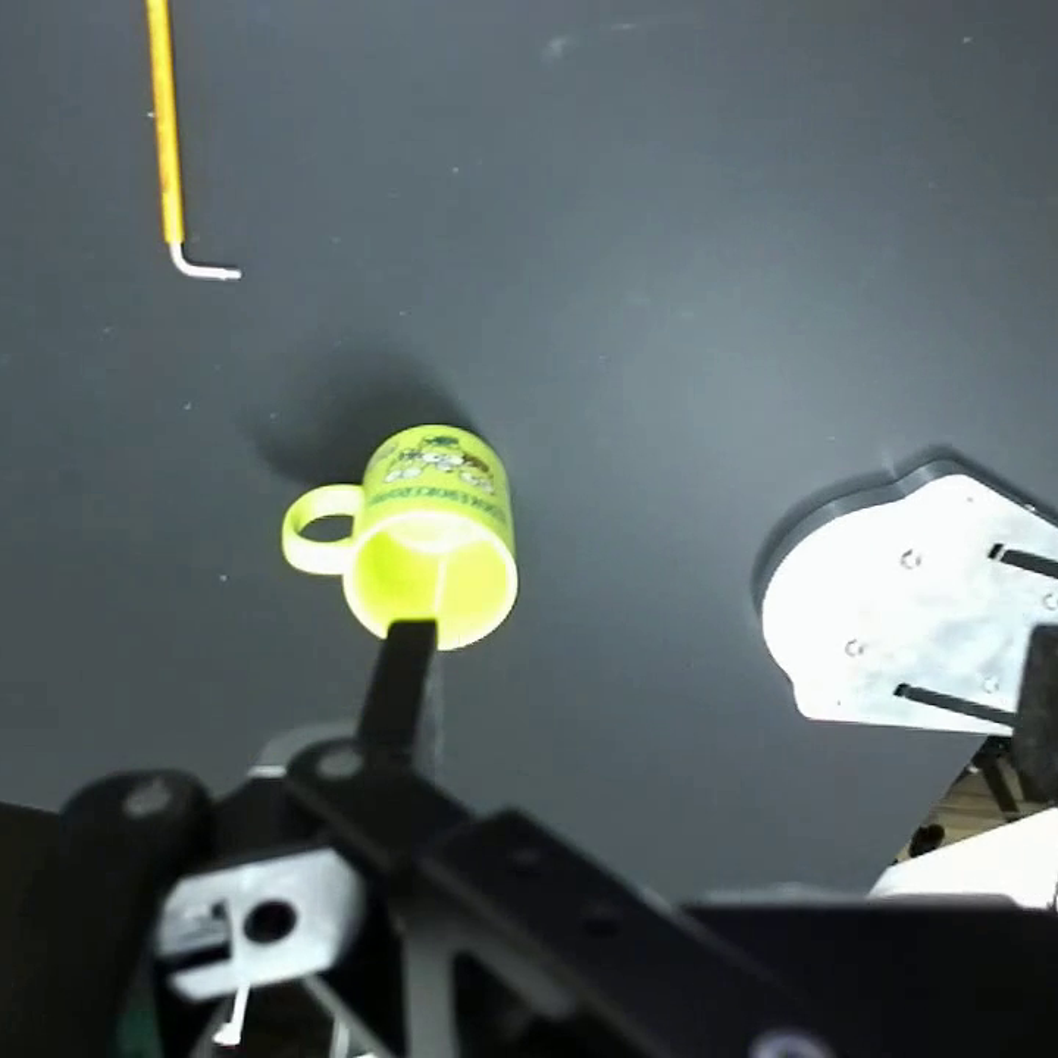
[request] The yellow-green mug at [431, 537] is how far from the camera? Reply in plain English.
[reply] Looks like 58.2 centimetres.
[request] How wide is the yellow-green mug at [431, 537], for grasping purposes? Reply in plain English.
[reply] My estimate is 10.1 centimetres.
